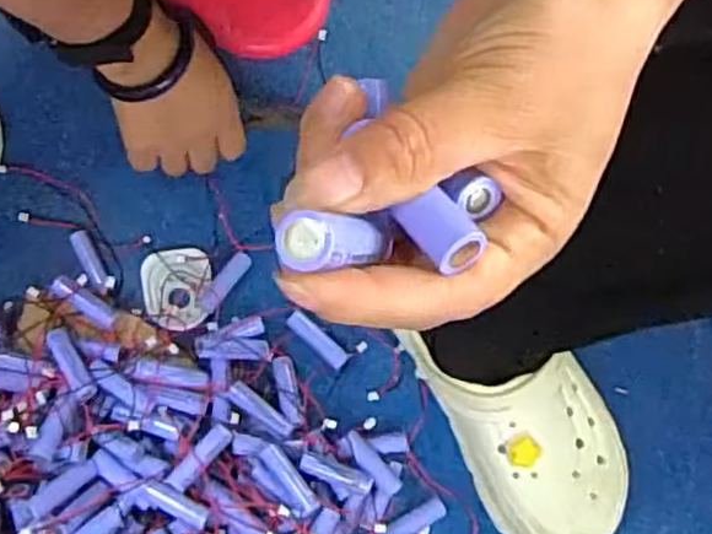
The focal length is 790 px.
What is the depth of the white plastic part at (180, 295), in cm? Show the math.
Endpoints: (176, 247), (176, 332)
Physical size: about 6.1 cm
Apparent size = 332 - 247 = 85 px
Distance = focal length * physical size / apparent size = 790 * 6.1 / 85 = 56.7 cm
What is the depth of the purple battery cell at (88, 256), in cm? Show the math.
Endpoints: (75, 230), (104, 290)
Physical size: about 4.8 cm
Apparent size = sqrt((104 - 75)^2 + (290 - 230)^2) = 67 px
Distance = focal length * physical size / apparent size = 790 * 4.8 / 67 = 56.6 cm
